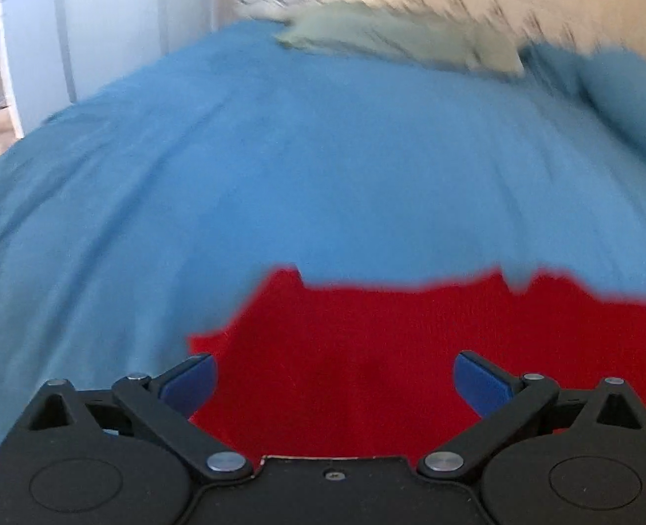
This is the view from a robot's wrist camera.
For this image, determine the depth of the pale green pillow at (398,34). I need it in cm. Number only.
84.5
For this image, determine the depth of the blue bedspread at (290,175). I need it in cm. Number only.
35.9
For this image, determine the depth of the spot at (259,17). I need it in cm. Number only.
116.7
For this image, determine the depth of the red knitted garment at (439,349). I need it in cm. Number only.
21.3
